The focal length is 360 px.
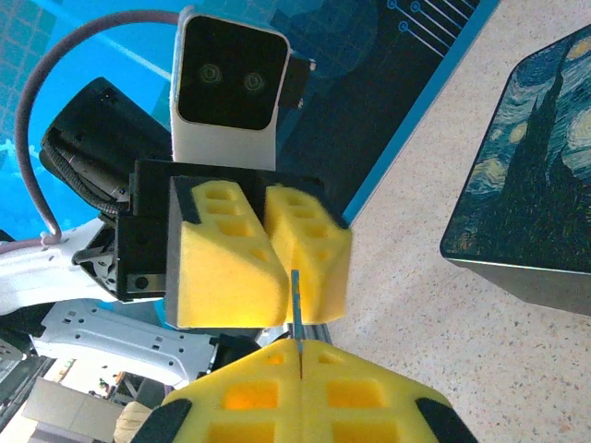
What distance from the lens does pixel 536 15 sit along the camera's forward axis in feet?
1.492

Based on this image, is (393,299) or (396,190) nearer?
(393,299)

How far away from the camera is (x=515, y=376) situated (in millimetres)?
260

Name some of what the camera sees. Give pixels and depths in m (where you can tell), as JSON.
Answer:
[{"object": "purple cable", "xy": [25, 113]}, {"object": "key", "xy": [296, 300]}, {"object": "tabletop", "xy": [444, 351], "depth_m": 0.329}, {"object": "box", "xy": [531, 185], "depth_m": 0.218}]

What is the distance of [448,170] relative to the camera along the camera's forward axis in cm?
46.5

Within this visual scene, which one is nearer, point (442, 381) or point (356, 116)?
point (442, 381)

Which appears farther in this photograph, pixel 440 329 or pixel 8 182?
pixel 8 182

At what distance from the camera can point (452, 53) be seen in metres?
0.642

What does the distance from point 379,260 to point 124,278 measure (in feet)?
1.306

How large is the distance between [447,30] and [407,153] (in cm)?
25.9

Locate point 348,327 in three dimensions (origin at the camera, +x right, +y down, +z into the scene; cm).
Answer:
(7.1, 14.0, 49.6)

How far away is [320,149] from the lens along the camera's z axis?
70.1 cm

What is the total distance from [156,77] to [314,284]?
63.6 cm

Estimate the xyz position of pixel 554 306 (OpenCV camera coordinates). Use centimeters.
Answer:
(18.3, 5.8, 25.3)

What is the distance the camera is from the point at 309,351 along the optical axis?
8.2 centimetres

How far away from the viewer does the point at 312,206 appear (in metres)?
0.143

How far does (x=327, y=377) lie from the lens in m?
0.071

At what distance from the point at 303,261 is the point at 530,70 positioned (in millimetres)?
269
